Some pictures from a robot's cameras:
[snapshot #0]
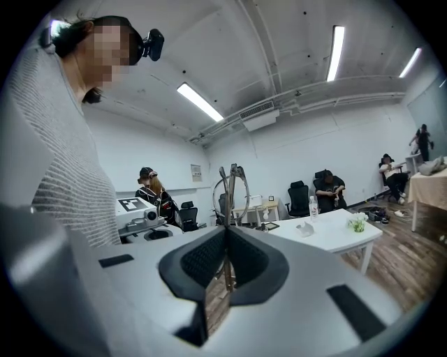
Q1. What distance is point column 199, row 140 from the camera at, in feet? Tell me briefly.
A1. About 10.7 ft.

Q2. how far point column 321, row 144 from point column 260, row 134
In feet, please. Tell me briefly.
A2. 5.8 ft

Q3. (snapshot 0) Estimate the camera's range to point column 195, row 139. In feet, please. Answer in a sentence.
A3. The depth is 10.5 ft.

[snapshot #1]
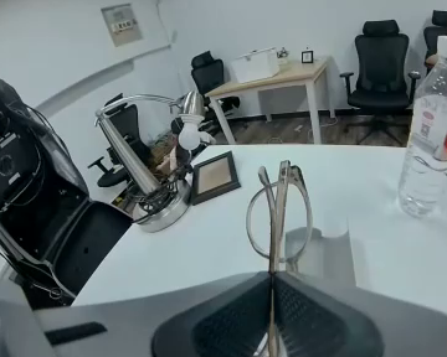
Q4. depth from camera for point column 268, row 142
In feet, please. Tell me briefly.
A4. Depth: 6.9 ft.

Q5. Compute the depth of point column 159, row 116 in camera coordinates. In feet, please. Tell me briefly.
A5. Close to 8.7 ft.

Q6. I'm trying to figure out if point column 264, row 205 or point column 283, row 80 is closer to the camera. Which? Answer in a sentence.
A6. Point column 264, row 205 is nearer the lens.

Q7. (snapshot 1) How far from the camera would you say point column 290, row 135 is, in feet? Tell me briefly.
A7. Close to 6.7 ft.

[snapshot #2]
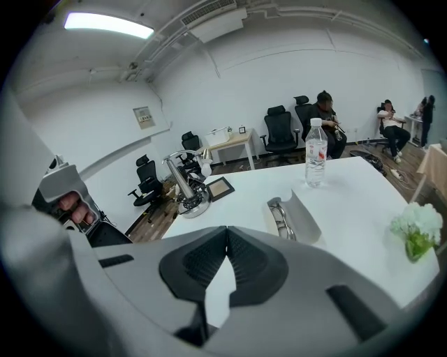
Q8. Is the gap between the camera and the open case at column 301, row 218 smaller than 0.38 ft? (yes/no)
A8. No

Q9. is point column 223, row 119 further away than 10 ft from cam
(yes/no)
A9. No

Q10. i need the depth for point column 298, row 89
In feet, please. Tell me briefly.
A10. Close to 4.7 ft.

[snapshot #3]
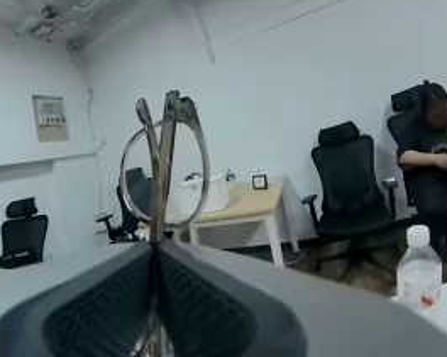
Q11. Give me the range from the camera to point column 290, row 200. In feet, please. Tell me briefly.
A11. Roughly 8.1 ft.

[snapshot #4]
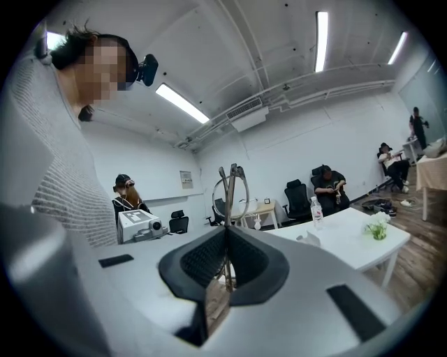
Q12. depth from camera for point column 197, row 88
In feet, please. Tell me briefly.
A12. Close to 5.8 ft.

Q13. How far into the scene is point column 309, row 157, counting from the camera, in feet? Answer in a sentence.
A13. It's roughly 7.2 ft from the lens.

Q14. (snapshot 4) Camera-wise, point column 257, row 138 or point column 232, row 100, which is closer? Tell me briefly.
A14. Point column 232, row 100, I think.

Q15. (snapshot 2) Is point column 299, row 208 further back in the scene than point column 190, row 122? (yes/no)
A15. No

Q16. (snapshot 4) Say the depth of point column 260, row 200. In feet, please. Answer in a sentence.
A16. It's roughly 8.8 ft from the lens.

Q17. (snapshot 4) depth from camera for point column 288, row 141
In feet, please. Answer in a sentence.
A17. It's 8.0 ft away.

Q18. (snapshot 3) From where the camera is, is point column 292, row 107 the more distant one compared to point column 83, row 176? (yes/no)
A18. No

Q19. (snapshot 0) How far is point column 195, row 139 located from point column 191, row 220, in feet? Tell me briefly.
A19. 8.0 ft

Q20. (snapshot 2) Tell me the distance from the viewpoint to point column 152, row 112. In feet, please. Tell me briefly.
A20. Roughly 6.8 ft.

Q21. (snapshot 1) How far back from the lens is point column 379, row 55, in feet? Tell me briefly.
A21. Roughly 3.6 ft from the viewpoint.

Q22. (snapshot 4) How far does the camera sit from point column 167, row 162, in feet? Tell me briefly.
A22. 8.3 ft, roughly.

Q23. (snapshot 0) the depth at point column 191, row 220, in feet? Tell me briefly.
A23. 7.2 ft.

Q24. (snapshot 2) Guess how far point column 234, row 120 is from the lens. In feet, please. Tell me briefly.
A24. About 7.0 ft.

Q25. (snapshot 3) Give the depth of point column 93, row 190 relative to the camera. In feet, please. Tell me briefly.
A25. Estimated at 9.5 ft.

